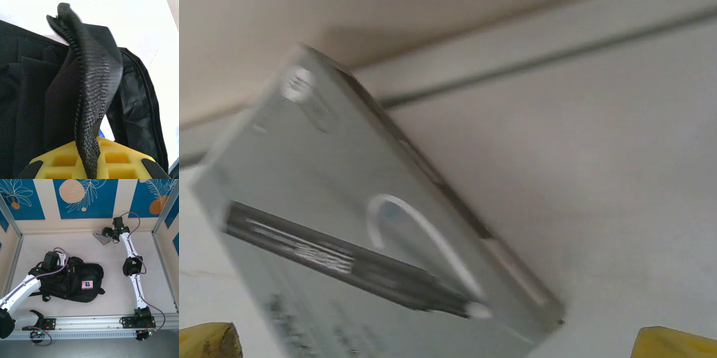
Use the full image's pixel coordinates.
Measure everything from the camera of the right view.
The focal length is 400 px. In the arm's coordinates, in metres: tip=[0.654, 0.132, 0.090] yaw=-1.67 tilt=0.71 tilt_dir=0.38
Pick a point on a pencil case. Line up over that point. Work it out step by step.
Pencil case: at (361, 272)
Spot straight below the gripper: (472, 325)
Error right in the picture ~ -0.040 m
Error up in the picture ~ 0.015 m
Picture right, in the arm's axes = (cos(yaw), sin(yaw)) = (cos(-1.67), sin(-1.67)) = (-0.099, -0.995)
Picture up, in the arm's axes = (-sin(yaw), cos(yaw)) = (0.995, -0.099)
Move = error right * picture right + error up * picture up = -0.040 * (-0.099, -0.995) + 0.015 * (0.995, -0.099) = (0.019, 0.038) m
Target = tip + move = (0.654, 0.132) + (0.019, 0.038) = (0.673, 0.170) m
Distance to move = sqrt(0.019**2 + 0.038**2) = 0.042 m
Lined up to begin with (within 0.02 m)? 0.042 >= 0.02, so no
